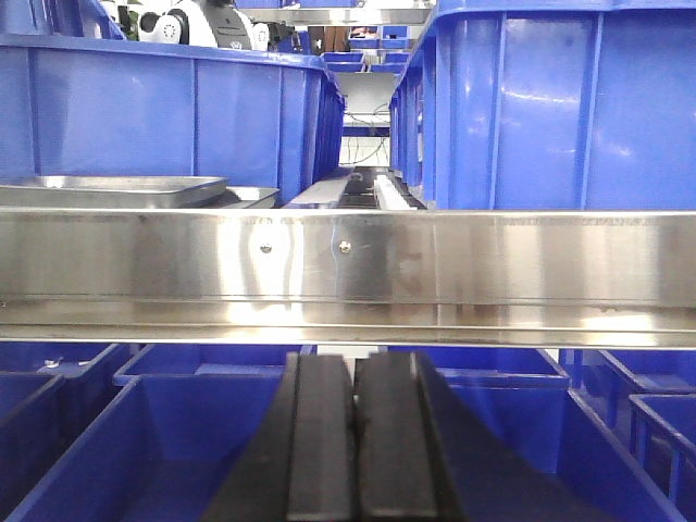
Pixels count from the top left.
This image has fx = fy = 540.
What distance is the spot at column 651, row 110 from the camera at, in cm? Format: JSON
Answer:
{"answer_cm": 38.3}
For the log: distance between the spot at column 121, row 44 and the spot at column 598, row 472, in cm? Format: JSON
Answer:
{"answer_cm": 87.7}
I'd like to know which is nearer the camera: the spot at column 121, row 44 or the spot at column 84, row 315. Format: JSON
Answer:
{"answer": "spot at column 84, row 315"}
